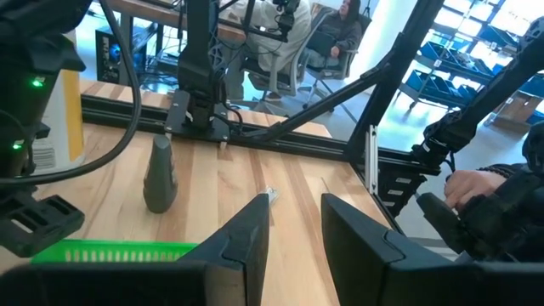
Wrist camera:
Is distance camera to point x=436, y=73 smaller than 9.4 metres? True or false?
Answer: true
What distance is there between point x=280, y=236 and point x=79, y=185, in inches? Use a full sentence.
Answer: Between point x=280, y=236 and point x=79, y=185, the distance is 11.7 inches.
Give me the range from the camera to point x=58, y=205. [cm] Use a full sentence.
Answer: Relative to the camera, point x=58, y=205 sits at a depth of 24.8 centimetres.
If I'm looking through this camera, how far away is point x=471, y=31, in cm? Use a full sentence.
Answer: Point x=471, y=31 sits 381.0 centimetres from the camera.
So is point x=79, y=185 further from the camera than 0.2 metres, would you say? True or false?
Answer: true
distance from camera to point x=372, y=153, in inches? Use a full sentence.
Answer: Along the camera's viewing axis, point x=372, y=153 is 23.8 inches out.
